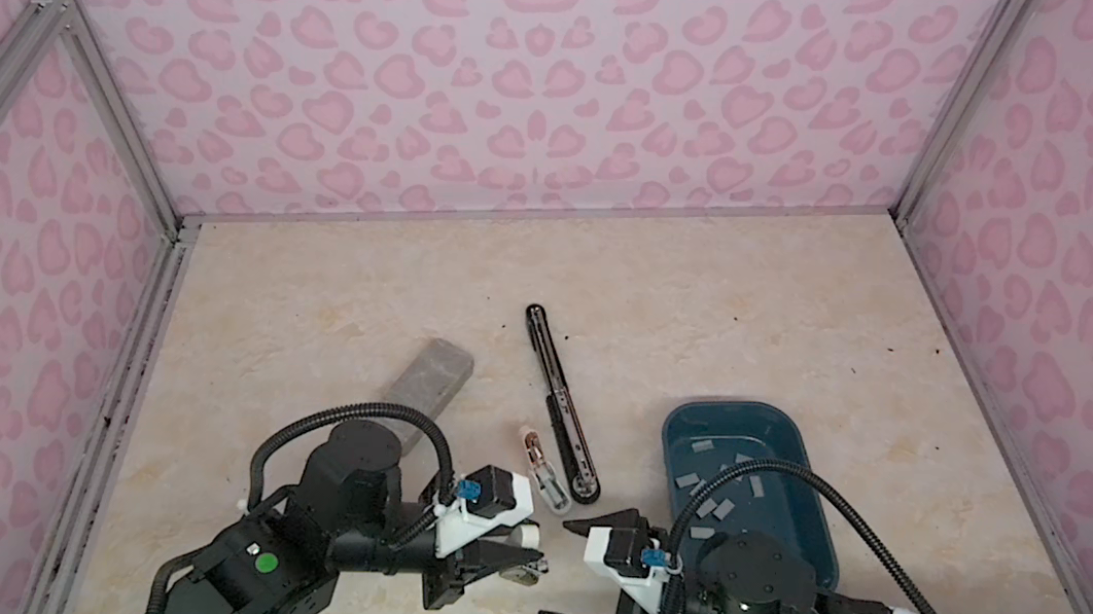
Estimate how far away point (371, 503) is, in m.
0.580
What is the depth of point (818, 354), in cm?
106.7
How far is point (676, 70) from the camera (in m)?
1.075
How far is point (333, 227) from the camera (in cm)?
123.2
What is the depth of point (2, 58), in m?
0.850
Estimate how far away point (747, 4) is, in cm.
100.0
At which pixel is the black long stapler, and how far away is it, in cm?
(573, 442), 94.8 cm
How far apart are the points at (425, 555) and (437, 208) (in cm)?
73.1
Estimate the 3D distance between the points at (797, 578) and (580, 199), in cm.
76.4
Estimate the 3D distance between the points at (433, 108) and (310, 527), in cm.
70.0
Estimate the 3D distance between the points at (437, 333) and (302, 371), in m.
0.194
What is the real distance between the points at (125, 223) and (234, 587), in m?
0.790
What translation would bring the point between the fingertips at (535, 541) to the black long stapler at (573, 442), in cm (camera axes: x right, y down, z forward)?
6.0, -3.4, 25.8
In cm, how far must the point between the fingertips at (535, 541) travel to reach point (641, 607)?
10.5
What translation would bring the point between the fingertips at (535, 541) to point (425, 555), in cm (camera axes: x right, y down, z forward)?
-9.2, -1.1, -6.6
